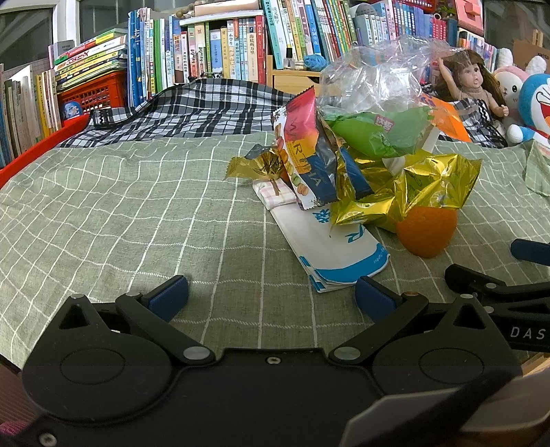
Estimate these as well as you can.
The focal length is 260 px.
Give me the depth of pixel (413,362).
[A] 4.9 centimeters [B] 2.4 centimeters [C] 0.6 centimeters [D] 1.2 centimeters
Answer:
A
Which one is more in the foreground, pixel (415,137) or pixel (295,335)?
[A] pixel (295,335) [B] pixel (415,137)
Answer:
A
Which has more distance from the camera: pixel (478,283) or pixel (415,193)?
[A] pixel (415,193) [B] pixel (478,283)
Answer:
A
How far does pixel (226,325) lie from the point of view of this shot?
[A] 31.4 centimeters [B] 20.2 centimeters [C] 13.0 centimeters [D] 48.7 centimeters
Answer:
C
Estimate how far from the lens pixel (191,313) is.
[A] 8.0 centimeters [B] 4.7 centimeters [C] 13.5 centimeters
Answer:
C
